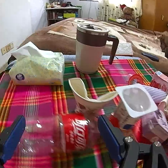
**Question:** Report the depth value at the counter at pixel (34, 99). Report lengths in centimetres.
**Answer:** 22.8 centimetres

**Question:** Report the depth value at the spot at pixel (107, 129). Report lengths in centimetres.
**Answer:** 9.1 centimetres

**Question:** Report the depth value at the red label at pixel (73, 135). Report lengths in centimetres.
**Answer:** 12.6 centimetres

**Question:** Report the depth value at the spot at pixel (24, 146). Report lengths in centimetres.
**Answer:** 14.3 centimetres

**Question:** Report the depth value at the crumpled paper cup at pixel (84, 94). Report lengths in centimetres.
**Answer:** 15.9 centimetres

**Question:** Report the depth value at the spot at pixel (18, 20). Report lengths in centimetres.
**Answer:** 116.3 centimetres

**Question:** So how much further back is the spot at pixel (103, 2) than the spot at pixel (26, 70), then, in centimetres?
**Answer:** 176.7 centimetres

